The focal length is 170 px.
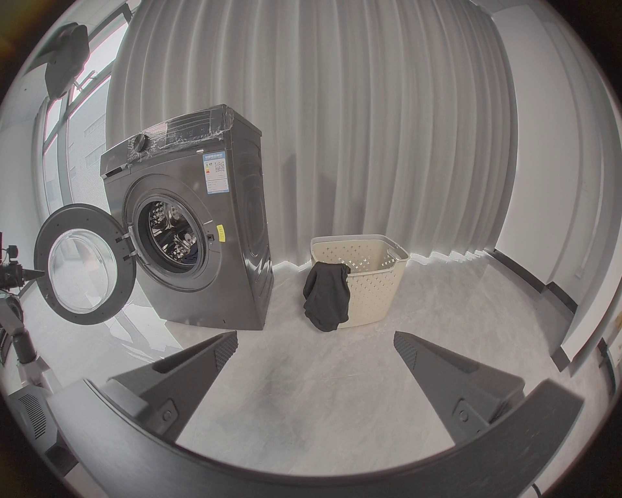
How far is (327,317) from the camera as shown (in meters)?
0.578

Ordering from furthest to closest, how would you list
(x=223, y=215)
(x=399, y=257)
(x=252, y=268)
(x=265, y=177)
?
(x=265, y=177), (x=399, y=257), (x=252, y=268), (x=223, y=215)

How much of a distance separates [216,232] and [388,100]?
1111mm

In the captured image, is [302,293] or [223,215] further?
[302,293]

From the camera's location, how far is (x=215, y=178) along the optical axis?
0.397 meters

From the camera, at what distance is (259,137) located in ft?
2.138

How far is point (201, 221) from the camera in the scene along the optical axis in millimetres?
460

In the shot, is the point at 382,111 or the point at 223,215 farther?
the point at 382,111

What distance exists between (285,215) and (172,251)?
0.696 meters

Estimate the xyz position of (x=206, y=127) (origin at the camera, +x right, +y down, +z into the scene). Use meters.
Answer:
(-0.268, -0.306, 0.327)

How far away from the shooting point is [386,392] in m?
0.445

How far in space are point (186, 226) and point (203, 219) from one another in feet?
1.526

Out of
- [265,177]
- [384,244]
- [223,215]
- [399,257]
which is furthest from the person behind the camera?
[265,177]

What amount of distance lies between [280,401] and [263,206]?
0.805 m

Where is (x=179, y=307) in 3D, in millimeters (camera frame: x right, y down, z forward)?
(-599, 272, 618)

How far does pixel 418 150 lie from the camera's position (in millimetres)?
872

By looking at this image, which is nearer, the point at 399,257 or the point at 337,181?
the point at 399,257

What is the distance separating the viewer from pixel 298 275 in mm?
1096

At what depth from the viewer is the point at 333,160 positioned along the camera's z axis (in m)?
0.879

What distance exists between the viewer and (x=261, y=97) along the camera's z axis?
0.689m

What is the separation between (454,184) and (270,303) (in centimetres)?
153.5

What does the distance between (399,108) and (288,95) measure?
638 mm

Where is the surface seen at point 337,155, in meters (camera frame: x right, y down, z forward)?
(0.142, -0.509, 0.853)
